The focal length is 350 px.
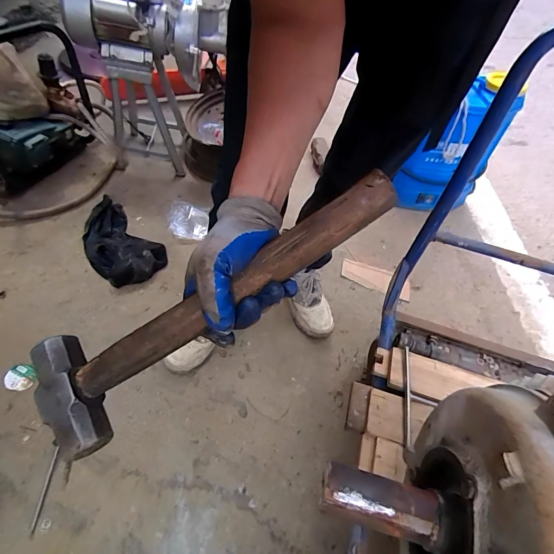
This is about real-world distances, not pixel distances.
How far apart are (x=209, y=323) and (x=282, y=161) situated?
17.2 cm

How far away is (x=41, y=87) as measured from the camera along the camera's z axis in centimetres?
93.3

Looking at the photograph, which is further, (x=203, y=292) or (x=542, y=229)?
(x=542, y=229)

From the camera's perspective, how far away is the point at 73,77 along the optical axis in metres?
1.01

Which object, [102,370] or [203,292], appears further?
[102,370]

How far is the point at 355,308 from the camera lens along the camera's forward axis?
1085mm

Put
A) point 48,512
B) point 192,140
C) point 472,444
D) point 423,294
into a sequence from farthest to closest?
point 192,140, point 423,294, point 48,512, point 472,444

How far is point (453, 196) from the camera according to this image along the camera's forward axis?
0.60 meters

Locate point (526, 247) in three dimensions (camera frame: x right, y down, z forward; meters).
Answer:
(0.938, -0.110, 1.317)

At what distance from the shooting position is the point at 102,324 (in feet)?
3.01

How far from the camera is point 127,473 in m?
0.73

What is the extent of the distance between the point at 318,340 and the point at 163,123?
0.81 metres

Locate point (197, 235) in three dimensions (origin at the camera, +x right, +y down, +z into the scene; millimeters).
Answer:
(-258, -136, 1148)

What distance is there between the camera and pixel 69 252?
3.232ft

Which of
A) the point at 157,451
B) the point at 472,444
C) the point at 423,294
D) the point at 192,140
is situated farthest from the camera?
the point at 192,140

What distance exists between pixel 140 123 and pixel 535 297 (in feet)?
4.85

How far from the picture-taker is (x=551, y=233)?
1.33 m

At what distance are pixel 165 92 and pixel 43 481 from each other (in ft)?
3.63

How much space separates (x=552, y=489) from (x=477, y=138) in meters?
0.48

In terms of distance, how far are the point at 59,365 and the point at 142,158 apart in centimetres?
101.1

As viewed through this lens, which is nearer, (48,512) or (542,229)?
(48,512)

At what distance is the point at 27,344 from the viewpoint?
820 mm

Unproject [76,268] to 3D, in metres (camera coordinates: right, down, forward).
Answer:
(-0.549, -0.024, 0.974)
